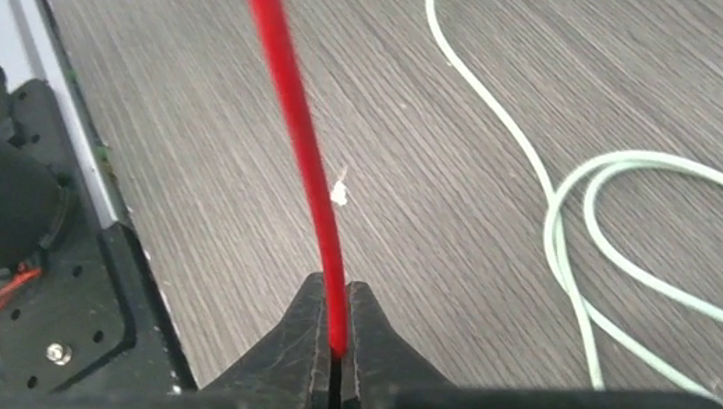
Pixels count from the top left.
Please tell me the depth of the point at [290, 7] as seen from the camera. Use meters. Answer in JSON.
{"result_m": 0.343}
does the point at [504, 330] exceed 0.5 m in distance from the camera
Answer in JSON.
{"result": false}
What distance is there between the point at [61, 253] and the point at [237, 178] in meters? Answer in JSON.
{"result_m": 0.100}
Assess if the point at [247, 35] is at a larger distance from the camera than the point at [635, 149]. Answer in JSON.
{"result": true}
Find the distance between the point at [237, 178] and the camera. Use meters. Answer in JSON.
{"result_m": 0.306}
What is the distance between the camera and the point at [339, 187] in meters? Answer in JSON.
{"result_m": 0.286}
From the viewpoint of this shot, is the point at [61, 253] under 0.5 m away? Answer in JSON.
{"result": true}
